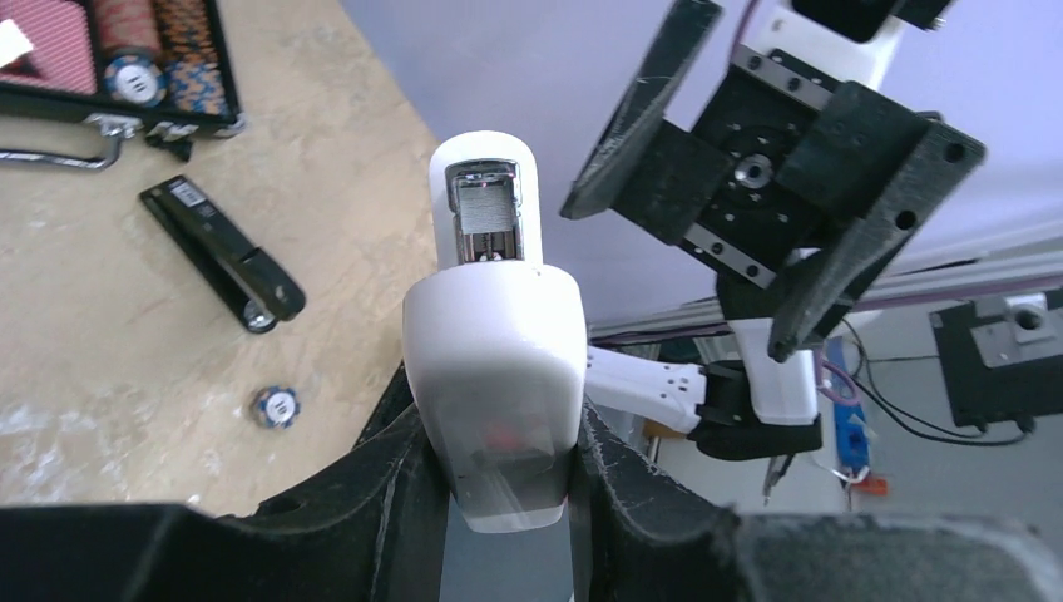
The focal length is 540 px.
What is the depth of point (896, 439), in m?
2.738
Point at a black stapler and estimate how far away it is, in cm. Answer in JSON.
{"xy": [219, 251], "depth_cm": 44.7}
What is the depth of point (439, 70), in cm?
71.4
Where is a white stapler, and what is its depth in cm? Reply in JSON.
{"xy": [492, 332], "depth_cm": 8.8}
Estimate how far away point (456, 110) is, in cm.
74.7
